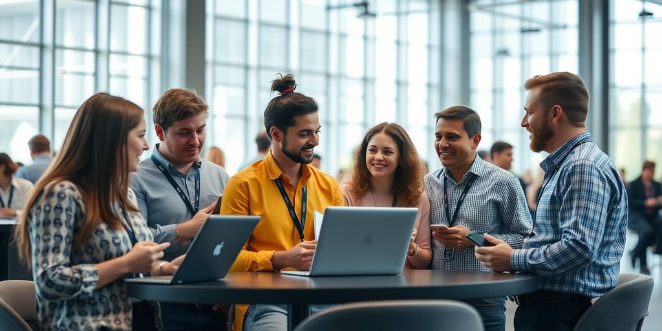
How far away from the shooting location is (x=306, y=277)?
2.62 meters

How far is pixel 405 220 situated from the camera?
2.67 m

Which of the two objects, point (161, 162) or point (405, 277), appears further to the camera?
point (161, 162)

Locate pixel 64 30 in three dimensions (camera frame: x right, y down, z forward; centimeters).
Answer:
(-458, -232, 1323)

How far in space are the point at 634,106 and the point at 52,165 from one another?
18.5 m

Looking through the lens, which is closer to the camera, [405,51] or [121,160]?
[121,160]

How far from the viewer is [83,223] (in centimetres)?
235

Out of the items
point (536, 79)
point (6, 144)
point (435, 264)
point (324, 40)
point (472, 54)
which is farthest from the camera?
point (472, 54)

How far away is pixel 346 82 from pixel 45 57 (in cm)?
685

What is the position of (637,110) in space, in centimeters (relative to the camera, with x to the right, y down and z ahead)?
(751, -134, 1888)

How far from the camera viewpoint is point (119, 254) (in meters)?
2.41

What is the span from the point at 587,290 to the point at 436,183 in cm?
104

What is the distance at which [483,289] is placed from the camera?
7.82ft

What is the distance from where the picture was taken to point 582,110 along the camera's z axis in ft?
9.48

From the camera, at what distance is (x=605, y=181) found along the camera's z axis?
2727mm

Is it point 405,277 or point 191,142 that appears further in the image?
point 191,142

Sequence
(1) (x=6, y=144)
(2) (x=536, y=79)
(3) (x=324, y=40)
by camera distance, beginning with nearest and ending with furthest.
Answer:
(2) (x=536, y=79) → (1) (x=6, y=144) → (3) (x=324, y=40)

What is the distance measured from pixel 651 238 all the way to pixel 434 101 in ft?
30.8

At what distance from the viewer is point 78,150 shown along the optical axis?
2418 millimetres

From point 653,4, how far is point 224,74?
8049 millimetres

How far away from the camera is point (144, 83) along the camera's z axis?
14.2m

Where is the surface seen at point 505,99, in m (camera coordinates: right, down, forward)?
(4.58, -1.73, 20.14)

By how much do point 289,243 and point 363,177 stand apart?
67 cm
